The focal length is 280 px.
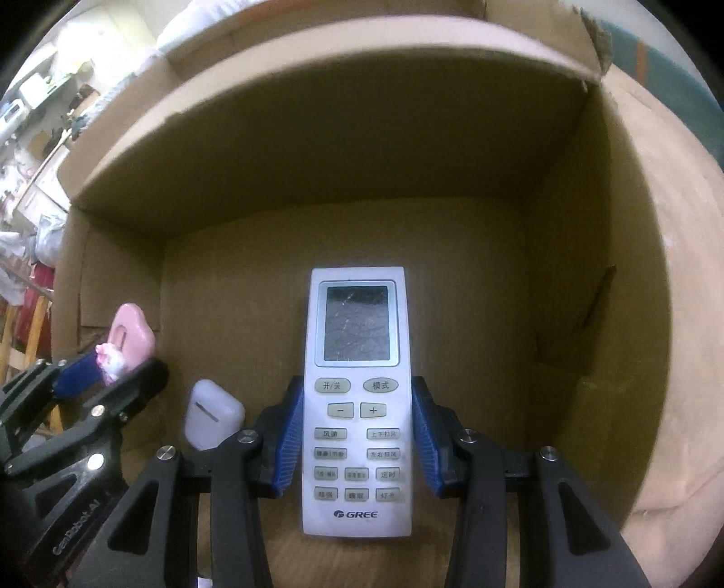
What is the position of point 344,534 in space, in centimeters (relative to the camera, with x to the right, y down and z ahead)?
(-0.6, 8.6, 8.2)

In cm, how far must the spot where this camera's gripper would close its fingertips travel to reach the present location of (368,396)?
2.8

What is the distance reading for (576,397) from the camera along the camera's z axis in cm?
9.7

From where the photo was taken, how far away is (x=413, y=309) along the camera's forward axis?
149mm

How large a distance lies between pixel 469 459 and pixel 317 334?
0.243ft

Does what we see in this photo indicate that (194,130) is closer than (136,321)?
Yes

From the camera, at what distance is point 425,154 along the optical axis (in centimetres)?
10.2

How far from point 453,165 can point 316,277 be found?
0.081 m

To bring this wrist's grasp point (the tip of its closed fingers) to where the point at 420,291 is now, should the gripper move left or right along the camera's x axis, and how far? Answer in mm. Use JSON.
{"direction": "right", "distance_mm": 32}

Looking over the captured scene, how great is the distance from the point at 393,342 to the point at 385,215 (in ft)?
0.269

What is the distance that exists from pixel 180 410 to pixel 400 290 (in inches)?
7.29

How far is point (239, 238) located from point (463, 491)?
189mm

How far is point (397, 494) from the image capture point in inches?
3.47

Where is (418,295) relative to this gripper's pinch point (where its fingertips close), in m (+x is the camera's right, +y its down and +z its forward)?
(0.030, -0.046, 0.020)

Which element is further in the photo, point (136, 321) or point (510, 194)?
point (510, 194)

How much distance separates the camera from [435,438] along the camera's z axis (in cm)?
7.7

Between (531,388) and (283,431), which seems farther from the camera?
(531,388)

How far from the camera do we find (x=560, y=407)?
110mm

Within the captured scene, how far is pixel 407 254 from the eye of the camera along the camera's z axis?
0.152 metres

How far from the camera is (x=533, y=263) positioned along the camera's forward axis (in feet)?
0.448

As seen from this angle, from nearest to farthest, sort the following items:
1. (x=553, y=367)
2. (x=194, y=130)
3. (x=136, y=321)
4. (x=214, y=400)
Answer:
(x=194, y=130)
(x=136, y=321)
(x=553, y=367)
(x=214, y=400)

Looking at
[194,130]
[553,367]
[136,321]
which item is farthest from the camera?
[553,367]

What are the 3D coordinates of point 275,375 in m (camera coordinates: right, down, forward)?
(-0.052, 0.038, 0.163)

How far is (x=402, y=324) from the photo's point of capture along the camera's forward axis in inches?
4.36

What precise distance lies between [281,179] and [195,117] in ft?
0.192

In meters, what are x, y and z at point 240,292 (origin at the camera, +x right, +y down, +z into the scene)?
(-0.079, -0.014, 0.173)

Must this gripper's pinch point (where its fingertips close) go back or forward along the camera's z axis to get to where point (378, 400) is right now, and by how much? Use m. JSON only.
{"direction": "back", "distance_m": 0.028}
